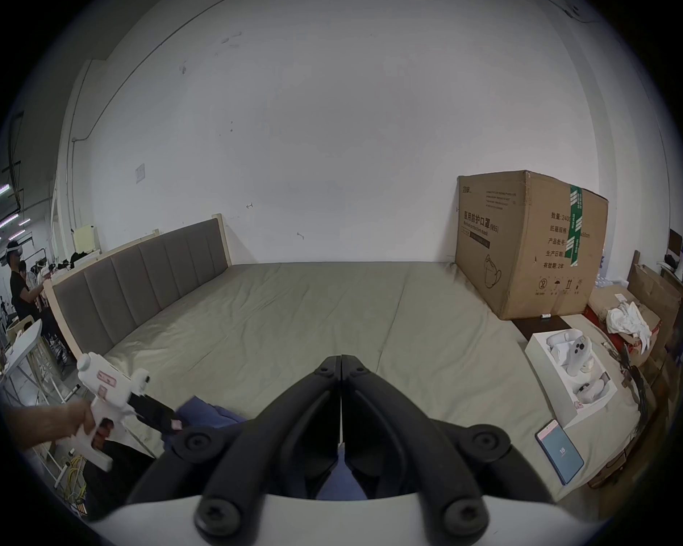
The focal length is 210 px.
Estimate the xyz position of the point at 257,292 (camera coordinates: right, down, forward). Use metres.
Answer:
(-0.389, 0.090, 0.904)

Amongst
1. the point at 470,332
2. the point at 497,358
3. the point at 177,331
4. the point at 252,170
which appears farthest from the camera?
the point at 252,170

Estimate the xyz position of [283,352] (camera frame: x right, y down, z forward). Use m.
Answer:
(-0.160, 0.221, 0.533)

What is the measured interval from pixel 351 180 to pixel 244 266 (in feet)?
2.90

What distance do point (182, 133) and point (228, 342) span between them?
65.41 inches

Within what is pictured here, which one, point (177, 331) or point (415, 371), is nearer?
point (415, 371)

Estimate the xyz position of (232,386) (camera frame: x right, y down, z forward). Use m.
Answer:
(-0.267, 0.280, 0.409)

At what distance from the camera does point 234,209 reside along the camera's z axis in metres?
1.22

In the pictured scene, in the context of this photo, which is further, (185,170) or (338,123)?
(185,170)

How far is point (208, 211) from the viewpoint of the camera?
49.65 inches

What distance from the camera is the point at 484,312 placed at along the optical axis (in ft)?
2.01

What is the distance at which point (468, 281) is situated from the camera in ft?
2.81

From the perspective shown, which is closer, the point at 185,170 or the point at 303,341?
the point at 303,341

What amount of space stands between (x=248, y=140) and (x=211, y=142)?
0.33 metres

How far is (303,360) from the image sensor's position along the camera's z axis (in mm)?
500

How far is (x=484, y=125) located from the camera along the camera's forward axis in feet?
2.53

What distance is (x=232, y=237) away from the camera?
130.6 centimetres

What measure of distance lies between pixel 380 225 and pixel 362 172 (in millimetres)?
310

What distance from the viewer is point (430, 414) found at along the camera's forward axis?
325 mm

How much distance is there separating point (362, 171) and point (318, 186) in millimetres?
259

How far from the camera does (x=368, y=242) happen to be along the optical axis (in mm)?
1171

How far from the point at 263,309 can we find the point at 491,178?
1024mm

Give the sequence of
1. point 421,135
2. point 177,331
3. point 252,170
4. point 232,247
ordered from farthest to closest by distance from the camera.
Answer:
point 232,247, point 252,170, point 421,135, point 177,331
